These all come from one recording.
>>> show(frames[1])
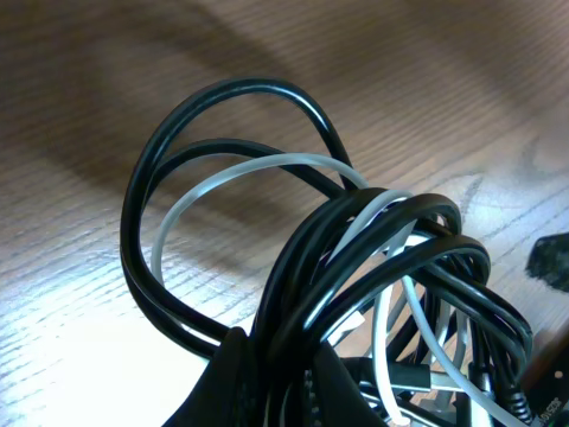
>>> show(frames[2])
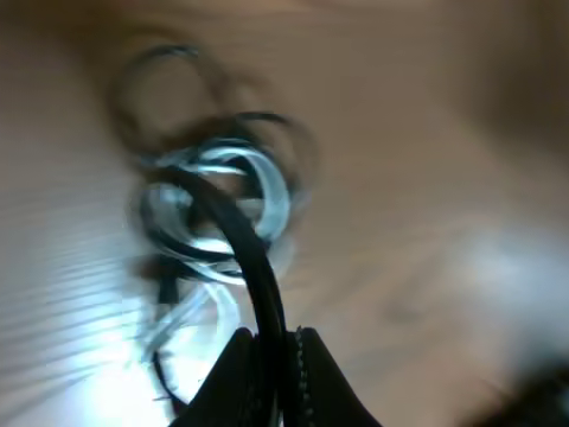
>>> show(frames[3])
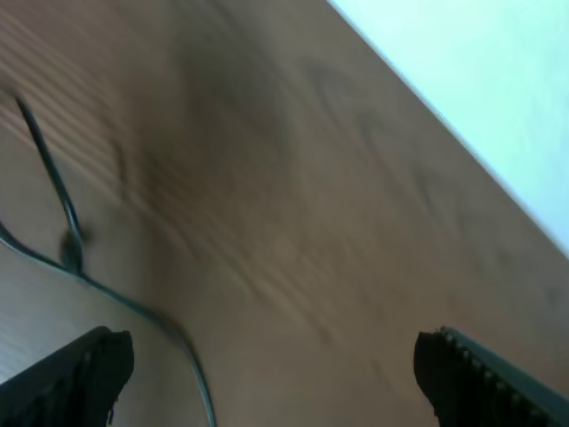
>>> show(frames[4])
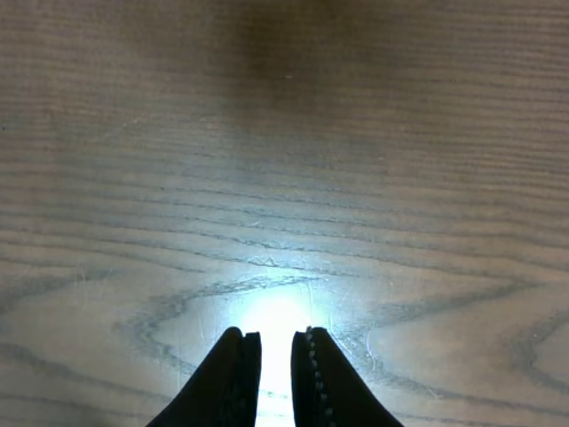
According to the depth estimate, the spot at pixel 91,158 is 0.181 m from the camera.
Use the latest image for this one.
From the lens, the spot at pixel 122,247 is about 0.191 m away.
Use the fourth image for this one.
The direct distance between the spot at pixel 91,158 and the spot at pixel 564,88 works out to 0.227 m.
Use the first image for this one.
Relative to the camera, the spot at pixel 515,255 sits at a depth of 0.312 m.
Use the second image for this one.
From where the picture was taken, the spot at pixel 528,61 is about 0.346 m away.
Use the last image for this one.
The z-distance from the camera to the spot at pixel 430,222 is 0.195 m.
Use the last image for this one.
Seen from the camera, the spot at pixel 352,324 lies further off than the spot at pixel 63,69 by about 0.034 m.
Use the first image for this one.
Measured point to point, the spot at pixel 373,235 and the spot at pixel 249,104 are 0.119 m apart.
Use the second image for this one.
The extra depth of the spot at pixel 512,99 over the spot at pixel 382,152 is 0.058 m.
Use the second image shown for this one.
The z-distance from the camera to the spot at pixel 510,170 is 0.357 m.
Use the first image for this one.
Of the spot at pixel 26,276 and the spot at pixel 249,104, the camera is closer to the spot at pixel 26,276.
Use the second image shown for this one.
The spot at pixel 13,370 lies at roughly 0.196 m from the camera.
